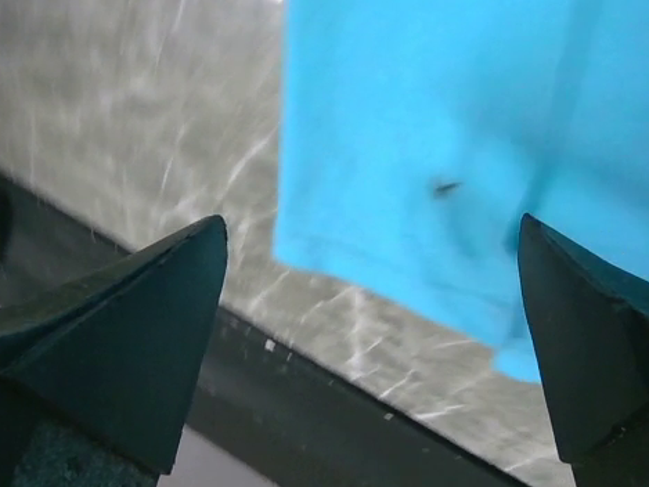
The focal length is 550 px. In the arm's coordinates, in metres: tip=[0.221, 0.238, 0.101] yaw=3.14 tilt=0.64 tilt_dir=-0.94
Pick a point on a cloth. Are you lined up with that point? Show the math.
Cloth: at (563, 28)
Where the gripper would land if lowered vertically: (463, 136)
Gap right in the image ≈ 0.035 m
Gap up in the image ≈ 0.045 m
Image right, in the arm's axes = (cos(yaw), sin(yaw)) = (cos(3.14), sin(3.14)) = (-1.000, 0.002)
Image up, in the arm's axes = (-sin(yaw), cos(yaw)) = (-0.002, -1.000)
Move = gap right · image right + gap up · image up = 0.035 · (-1.000, 0.002) + 0.045 · (-0.002, -1.000) = (-0.035, -0.045) m
New position = tip + move = (0.221, 0.238) + (-0.035, -0.045) = (0.186, 0.193) m
Distance to move = √((-0.035)² + (-0.045)²) = 0.057 m
Lined up (within 0.02 m)? 0.057 ≥ 0.02, so no
